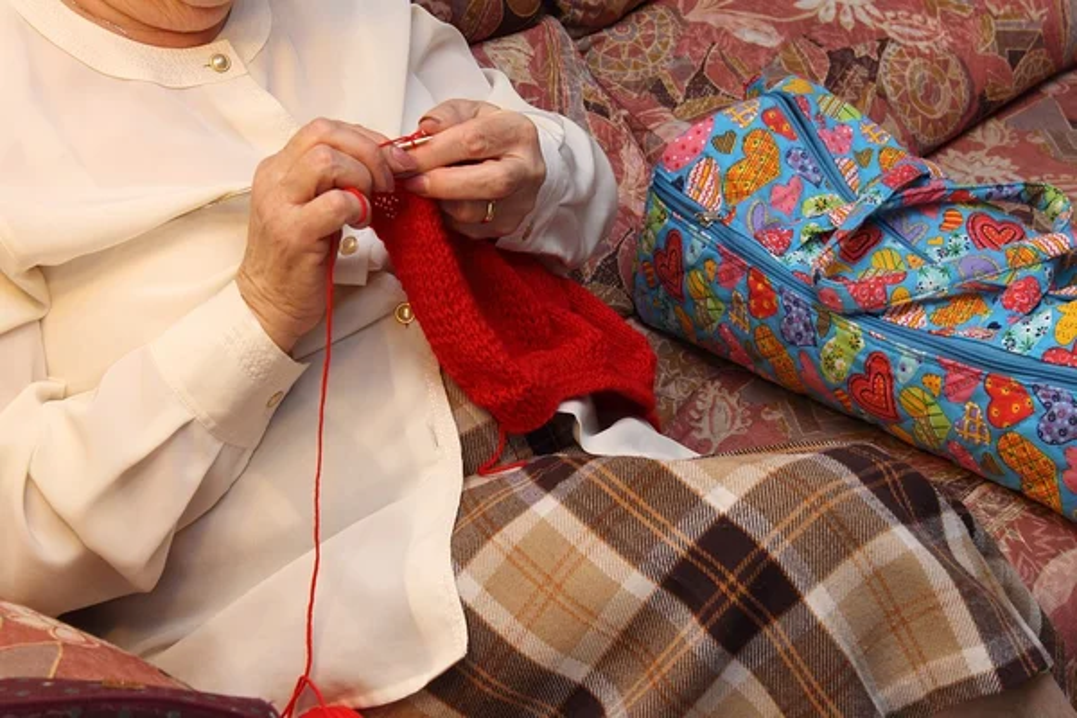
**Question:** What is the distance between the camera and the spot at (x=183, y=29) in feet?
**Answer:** approx. 4 feet

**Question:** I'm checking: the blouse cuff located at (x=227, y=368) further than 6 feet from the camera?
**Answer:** no

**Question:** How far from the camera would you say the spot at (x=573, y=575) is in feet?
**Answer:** approx. 4 feet

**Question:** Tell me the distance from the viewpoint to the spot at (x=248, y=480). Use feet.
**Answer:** approx. 4 feet

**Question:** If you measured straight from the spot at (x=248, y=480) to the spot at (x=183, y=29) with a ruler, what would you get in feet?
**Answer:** approx. 1 foot

